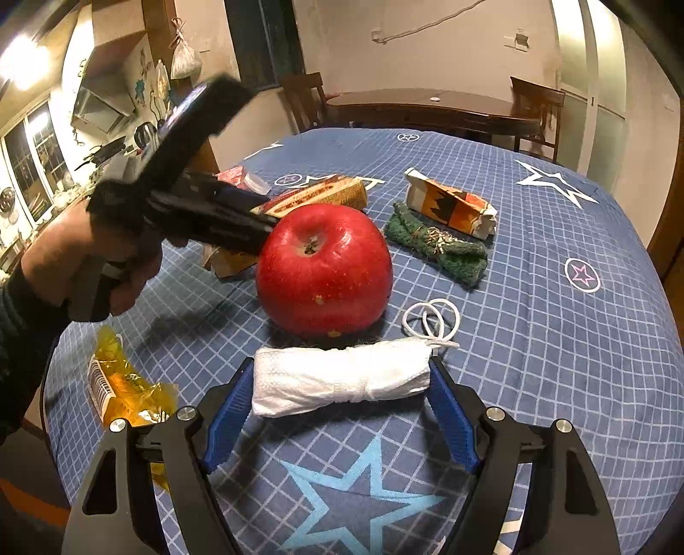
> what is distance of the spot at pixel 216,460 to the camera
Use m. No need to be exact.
Estimated at 0.06 meters.
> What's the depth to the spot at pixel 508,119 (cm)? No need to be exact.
66 centimeters, roughly.
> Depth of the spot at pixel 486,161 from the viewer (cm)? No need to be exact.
Around 33 centimeters.
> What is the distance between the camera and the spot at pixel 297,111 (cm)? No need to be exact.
It's about 147 centimeters away.
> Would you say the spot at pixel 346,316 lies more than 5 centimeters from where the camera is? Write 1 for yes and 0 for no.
1
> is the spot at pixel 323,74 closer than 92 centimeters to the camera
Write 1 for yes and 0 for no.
0
